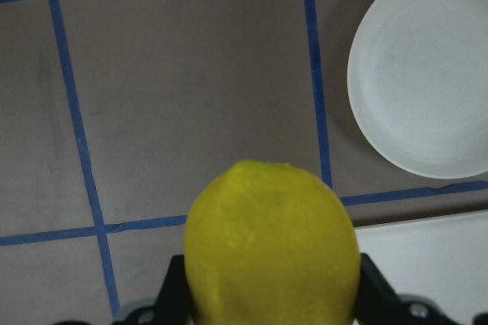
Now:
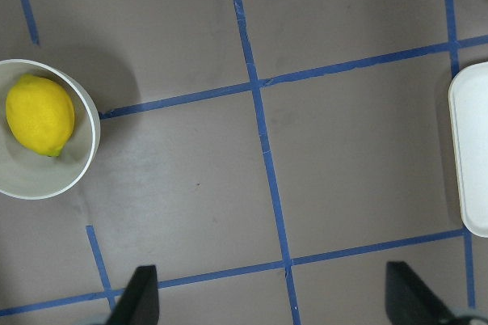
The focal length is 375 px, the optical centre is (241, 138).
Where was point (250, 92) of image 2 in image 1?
[95, 237]
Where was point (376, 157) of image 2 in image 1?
hidden
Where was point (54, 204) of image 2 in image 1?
out of view
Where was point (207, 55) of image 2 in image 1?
[45, 193]
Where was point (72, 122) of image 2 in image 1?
out of view
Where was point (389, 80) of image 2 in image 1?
hidden
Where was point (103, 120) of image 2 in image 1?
out of view
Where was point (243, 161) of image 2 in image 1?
[87, 311]
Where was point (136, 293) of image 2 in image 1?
on the gripper
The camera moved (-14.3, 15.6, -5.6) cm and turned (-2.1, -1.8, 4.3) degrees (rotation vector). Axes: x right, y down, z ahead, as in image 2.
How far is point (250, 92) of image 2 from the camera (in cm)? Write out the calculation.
Match in image 1: (95, 237)
Lens distortion: small
Without the rotation = (95, 237) rotated by (2.1, 1.8, -4.3) degrees = (117, 231)
Parallax in y = 231 - 92 = 139 px
Pixels from centre = 231 - 138 = 93 px
Depth = (focal length * move down - pixels from centre * move ahead) / parallax = (375 * 15.6 - 93 * (-5.6)) / 139 = (5850 - (-520.8)) / 139 = 6370.8 / 139 = 45.8 cm
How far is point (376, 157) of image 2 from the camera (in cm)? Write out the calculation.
Match in image 1: hidden, so can't triangulate
Estimated depth ≈ 47.2 cm
